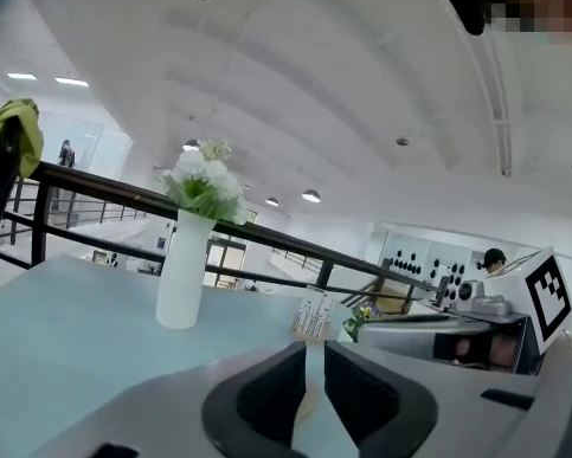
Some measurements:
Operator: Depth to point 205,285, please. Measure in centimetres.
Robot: 58.8
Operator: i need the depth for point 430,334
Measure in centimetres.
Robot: 8.6
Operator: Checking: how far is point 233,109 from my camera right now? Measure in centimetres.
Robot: 366.3
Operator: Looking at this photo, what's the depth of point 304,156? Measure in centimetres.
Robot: 458.7
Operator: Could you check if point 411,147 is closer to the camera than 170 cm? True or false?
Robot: False
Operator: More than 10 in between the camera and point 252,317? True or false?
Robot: True
